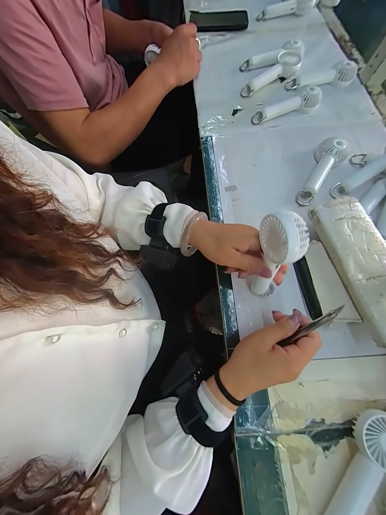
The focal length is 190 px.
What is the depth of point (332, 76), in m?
0.445
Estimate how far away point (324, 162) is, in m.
0.353
